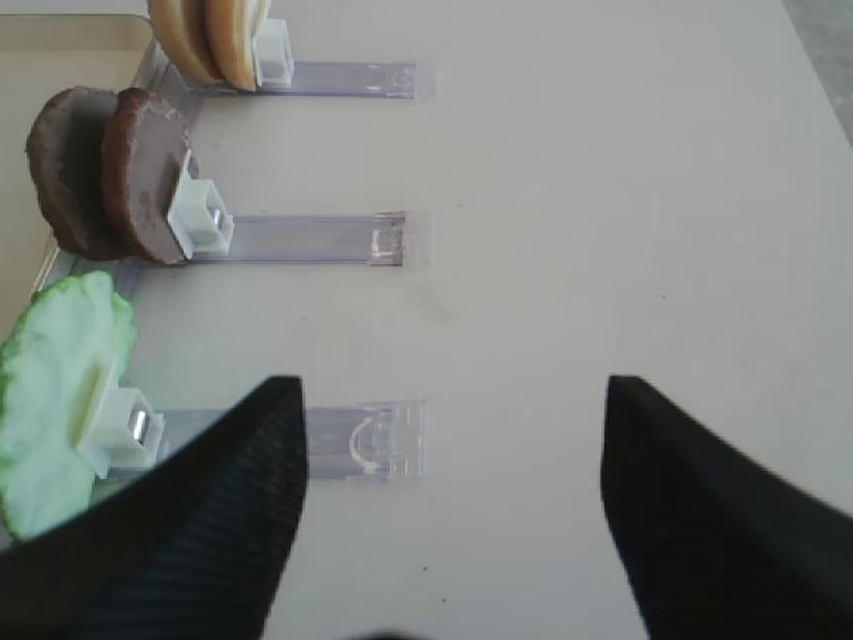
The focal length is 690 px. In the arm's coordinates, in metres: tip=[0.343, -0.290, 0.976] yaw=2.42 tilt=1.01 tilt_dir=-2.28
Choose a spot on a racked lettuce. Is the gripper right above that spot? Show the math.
Racked lettuce: pixel (58, 393)
Going straight down, the gripper lands at: (458, 630)
Error right in the image ≈ -0.156 m
Error up in the image ≈ 0.073 m
Image right, in the arm's axes = (cos(yaw), sin(yaw)) = (cos(2.42), sin(2.42)) = (-0.751, 0.661)
Image up, in the arm's axes = (-sin(yaw), cos(yaw)) = (-0.661, -0.751)
Move = error right · image right + error up · image up = -0.156 · (-0.751, 0.661) + 0.073 · (-0.661, -0.751) = (0.069, -0.158) m
Target = tip + move = (0.343, -0.290) + (0.069, -0.158) = (0.412, -0.448) m
Length of the move = √(0.069² + (-0.158)²) = 0.172 m
Lined up (within 0.02 m)? 0.172 ≥ 0.02, so no
